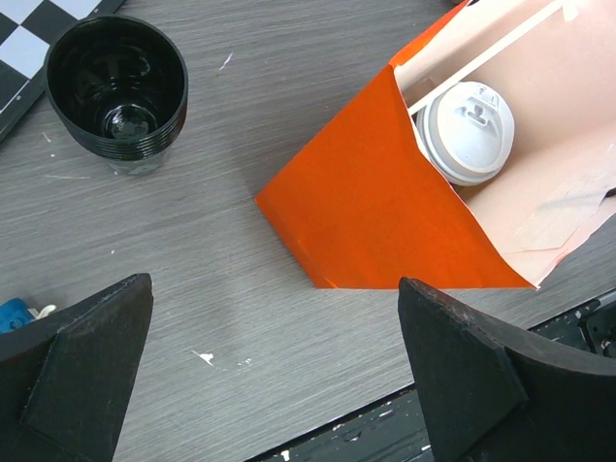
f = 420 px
> I need to know which is nearer the camera, the takeout coffee located at (464, 131) or the orange bag located at (374, 207).
The orange bag.
> If I'm looking through this camera, how far away is the spot at pixel (476, 445)?
0.093 metres.
> Quick one: depth of the spot at pixel (465, 334)?
0.098 metres.
> Is the spot at pixel (204, 344) nearer than 0.2 metres to the camera or not?
Nope.
